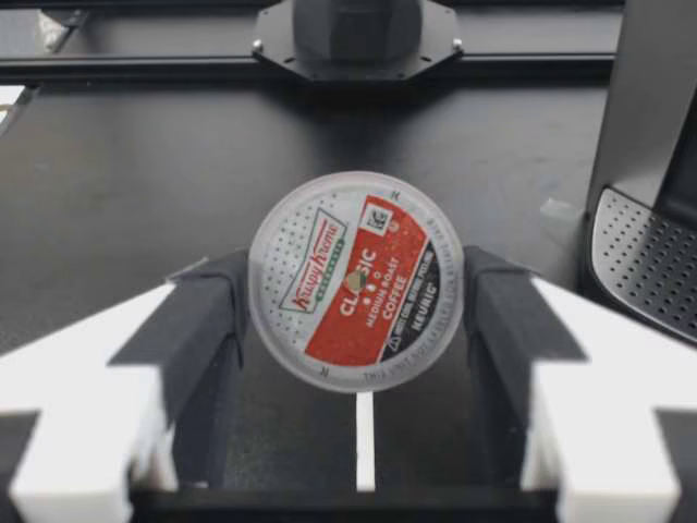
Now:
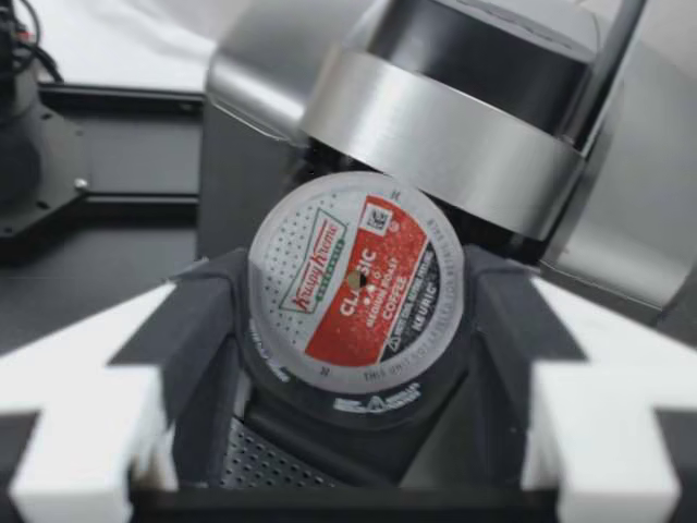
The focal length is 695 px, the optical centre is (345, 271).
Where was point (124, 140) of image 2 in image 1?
[483, 24]
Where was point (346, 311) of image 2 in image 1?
moved
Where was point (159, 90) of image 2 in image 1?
out of view
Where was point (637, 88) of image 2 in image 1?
out of view
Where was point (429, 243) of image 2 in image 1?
moved
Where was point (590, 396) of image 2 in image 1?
on the gripper
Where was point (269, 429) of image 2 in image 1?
[683, 213]
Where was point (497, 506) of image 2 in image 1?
on the gripper
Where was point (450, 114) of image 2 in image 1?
out of view
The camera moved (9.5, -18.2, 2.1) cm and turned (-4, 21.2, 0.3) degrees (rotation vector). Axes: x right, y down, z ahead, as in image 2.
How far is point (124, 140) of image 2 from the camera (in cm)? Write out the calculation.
Match in image 1: (483, 24)
Lens distortion: small
Corrected for the turn = (483, 24) rotated by (4, -21.2, -0.3) degrees = (221, -32)
Disparity in y = -32 - 140 = -172 px
Pixels from centre = -32 - 271 = -303 px
Depth = (focal length · move down - pixels from centre · move ahead) / disparity = (695 · (-18.2) - (-303) · 2.1) / (-172) = (-12649 - (-636.3)) / (-172) = -12012.7 / (-172) = 69.8 cm
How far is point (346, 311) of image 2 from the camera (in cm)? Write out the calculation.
Match in image 1: it moved, so can't triangulate
Depth by eye ≈ 12.6 cm
